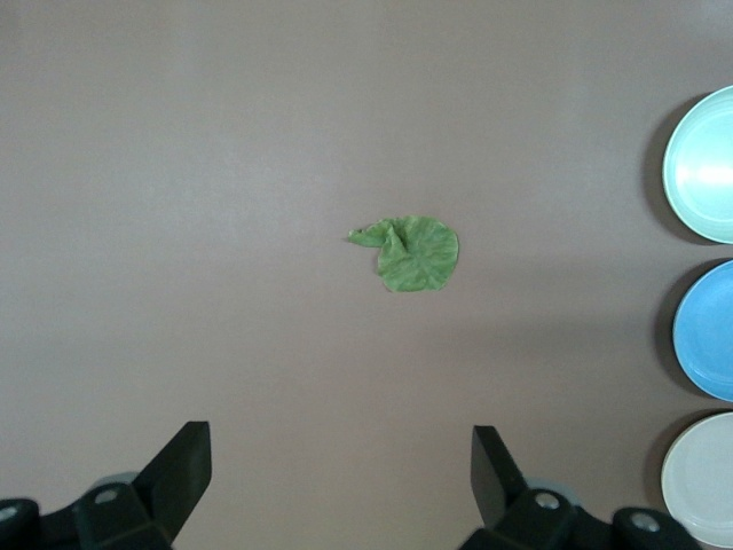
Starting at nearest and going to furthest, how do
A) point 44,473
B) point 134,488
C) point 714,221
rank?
point 134,488 < point 714,221 < point 44,473

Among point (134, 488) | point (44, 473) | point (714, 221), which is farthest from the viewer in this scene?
point (44, 473)

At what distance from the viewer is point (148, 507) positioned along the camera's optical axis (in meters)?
0.114

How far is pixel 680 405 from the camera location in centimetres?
61.6

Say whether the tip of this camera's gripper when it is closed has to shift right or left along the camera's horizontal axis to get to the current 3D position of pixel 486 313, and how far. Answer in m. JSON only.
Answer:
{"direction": "right", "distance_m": 0.171}

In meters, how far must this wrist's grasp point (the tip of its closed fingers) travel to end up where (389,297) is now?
0.457

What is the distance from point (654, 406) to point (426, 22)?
610 mm

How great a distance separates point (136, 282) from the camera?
63.2cm

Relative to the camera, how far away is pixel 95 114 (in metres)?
0.608

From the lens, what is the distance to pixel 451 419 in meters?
0.633

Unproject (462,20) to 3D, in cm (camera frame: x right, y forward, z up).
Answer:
(12.0, 57.4, 33.9)

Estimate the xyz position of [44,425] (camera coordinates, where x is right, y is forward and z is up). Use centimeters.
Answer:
(-49.1, 66.3, -22.0)

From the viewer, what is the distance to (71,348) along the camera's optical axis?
0.647m

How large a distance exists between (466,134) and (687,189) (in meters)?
0.297

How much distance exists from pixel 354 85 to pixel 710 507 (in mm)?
766

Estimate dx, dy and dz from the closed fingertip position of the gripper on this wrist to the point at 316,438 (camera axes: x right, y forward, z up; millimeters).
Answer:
(-68, 481, -168)

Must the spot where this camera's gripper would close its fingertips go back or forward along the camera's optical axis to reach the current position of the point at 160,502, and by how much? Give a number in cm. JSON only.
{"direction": "back", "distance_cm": 4.7}

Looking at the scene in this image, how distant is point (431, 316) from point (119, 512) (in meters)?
0.537

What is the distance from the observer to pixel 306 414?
0.642 metres

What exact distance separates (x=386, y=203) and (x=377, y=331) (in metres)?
0.178

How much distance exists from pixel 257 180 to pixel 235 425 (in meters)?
0.355

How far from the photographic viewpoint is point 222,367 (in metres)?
0.640

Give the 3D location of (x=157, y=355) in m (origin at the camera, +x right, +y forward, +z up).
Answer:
(-0.309, 0.643, -0.110)

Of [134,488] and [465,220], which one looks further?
[465,220]

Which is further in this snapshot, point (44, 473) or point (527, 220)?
point (44, 473)

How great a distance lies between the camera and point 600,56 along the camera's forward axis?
0.571 meters

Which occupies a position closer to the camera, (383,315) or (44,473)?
(383,315)
